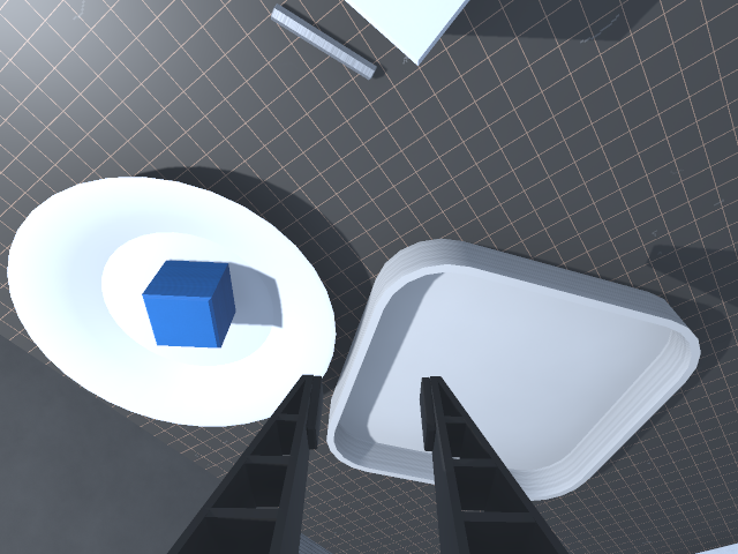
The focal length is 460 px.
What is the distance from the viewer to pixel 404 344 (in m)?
0.273

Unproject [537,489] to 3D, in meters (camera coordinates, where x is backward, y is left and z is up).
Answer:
(-0.329, -0.121, -0.152)

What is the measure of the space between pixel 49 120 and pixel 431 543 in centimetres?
42.3

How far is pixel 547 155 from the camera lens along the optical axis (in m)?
0.209

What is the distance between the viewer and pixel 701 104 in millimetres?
195

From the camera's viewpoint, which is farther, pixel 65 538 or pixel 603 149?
pixel 65 538

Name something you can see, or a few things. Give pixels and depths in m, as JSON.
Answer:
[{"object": "block", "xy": [190, 304], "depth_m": 0.215}, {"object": "plate", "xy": [104, 317], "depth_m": 0.261}, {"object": "tray", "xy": [505, 364], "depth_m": 0.280}]

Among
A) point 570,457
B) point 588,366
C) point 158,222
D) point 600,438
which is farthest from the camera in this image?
point 570,457

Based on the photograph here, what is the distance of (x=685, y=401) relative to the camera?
0.987ft

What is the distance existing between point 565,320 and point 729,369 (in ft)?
0.391

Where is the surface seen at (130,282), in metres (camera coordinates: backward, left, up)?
(-0.249, 0.129, -0.003)

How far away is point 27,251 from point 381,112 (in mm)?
181

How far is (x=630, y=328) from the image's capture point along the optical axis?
0.262 meters

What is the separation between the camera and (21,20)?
0.596 ft

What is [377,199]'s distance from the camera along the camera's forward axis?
22.3 centimetres

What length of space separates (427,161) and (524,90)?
0.162 feet

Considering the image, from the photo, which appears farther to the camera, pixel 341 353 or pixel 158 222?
pixel 341 353

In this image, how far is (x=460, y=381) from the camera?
29.0cm
